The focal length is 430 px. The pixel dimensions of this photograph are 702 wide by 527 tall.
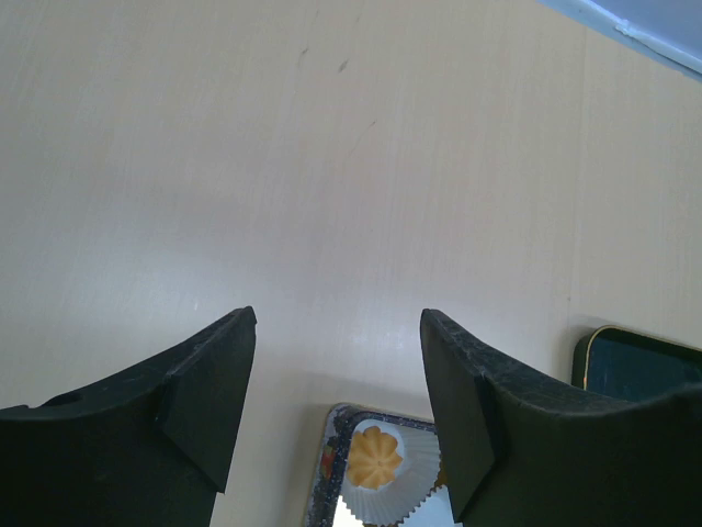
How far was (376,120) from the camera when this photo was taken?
35.8 cm

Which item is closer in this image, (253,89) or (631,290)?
(253,89)

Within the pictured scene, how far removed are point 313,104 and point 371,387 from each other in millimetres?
225

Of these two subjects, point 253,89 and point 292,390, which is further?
point 253,89

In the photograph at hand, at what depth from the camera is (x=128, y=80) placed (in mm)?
302

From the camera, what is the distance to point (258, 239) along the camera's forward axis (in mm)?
312

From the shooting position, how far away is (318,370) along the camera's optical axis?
1.016 ft

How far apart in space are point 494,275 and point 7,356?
0.35 meters

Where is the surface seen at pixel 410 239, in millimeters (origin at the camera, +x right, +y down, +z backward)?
(46, -24, -350)

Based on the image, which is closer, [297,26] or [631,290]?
[297,26]

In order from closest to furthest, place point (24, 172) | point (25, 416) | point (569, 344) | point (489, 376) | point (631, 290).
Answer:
point (25, 416)
point (489, 376)
point (24, 172)
point (569, 344)
point (631, 290)

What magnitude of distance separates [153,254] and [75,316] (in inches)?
2.37

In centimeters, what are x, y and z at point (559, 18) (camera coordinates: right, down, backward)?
(21.8, -26.6, -44.8)

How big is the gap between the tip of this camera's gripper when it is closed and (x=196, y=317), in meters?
0.17

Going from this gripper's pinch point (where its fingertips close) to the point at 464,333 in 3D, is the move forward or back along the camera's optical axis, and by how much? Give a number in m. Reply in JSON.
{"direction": "back", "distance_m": 0.033}

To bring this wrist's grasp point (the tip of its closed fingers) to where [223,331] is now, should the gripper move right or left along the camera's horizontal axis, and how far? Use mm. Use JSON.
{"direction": "left", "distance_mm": 30}

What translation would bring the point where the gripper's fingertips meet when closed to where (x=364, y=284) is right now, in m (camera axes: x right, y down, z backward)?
(0.014, -0.005, -0.182)

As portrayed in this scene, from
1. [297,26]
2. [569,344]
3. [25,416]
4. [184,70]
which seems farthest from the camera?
[569,344]

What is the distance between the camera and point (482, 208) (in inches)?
14.87

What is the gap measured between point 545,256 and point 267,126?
269 mm

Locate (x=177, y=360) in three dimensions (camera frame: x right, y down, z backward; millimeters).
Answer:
(-40, 20, -96)

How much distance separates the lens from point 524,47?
426 mm

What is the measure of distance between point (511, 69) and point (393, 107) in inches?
5.57

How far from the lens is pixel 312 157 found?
33.5 cm

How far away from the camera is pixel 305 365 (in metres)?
0.31

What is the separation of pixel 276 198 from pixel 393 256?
10.1cm

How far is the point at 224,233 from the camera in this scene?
1.000 ft
